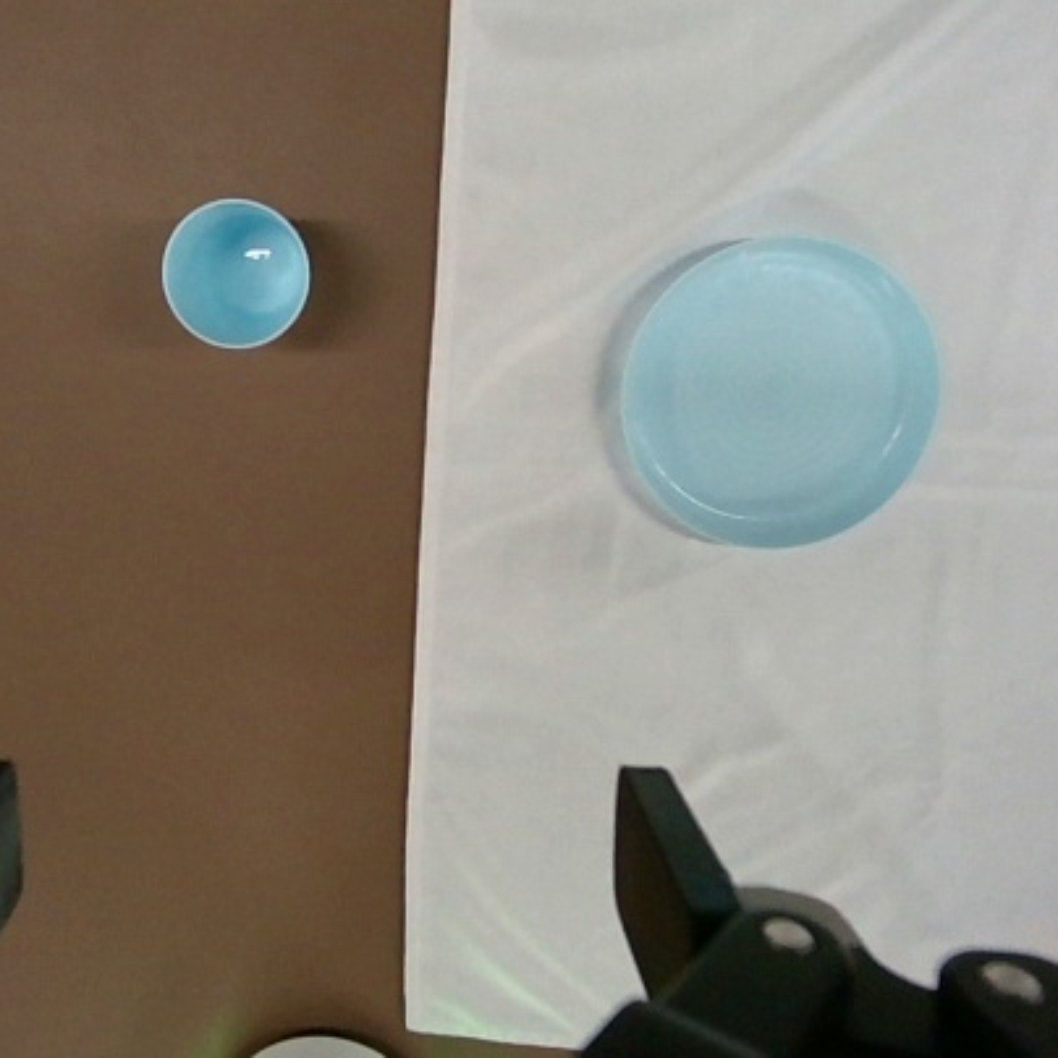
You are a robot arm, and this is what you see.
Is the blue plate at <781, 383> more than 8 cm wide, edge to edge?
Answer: Yes
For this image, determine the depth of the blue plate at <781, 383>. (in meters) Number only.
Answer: 0.602
